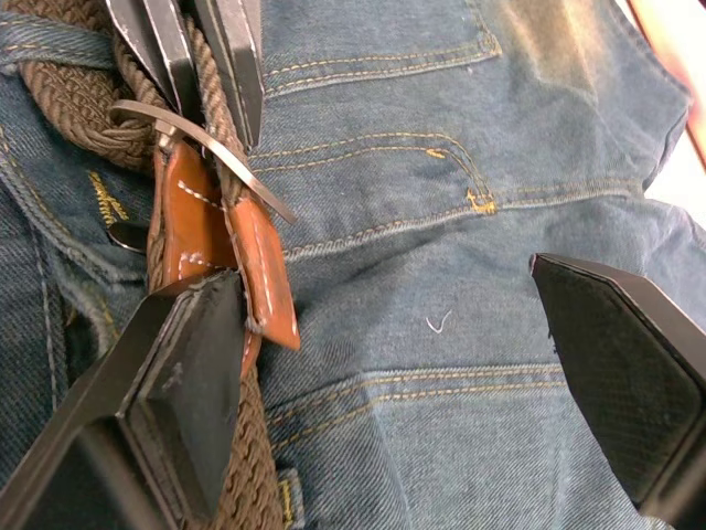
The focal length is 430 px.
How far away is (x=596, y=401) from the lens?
3.11 inches

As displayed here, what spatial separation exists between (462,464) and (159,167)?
128mm

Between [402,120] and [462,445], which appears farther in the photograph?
[402,120]

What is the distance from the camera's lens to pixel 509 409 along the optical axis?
15.8 centimetres

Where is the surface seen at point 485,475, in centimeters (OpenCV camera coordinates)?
(4.6, 7.3, 14.7)

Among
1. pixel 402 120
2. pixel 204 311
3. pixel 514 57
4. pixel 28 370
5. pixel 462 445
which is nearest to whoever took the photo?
pixel 204 311

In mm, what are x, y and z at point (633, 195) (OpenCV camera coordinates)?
(157, -36, 239)

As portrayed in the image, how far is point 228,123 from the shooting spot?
0.10 m

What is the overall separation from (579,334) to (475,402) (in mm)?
77

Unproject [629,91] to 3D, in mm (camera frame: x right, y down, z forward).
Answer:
(193, -118, 299)

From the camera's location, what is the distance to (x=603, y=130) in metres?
0.25

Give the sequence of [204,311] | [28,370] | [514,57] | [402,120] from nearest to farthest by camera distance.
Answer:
1. [204,311]
2. [28,370]
3. [402,120]
4. [514,57]

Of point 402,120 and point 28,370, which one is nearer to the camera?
point 28,370

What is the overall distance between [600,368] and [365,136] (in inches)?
4.72

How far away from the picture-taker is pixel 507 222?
0.637 feet

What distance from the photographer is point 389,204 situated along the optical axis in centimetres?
16.4

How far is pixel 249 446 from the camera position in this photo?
0.10 m

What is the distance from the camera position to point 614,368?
7.3cm

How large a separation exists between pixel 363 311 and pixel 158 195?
0.247ft

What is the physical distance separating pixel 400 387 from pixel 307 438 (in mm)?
36

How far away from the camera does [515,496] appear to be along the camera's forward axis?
0.15 m

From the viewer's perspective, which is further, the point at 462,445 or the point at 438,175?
the point at 438,175

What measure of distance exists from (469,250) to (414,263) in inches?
1.18
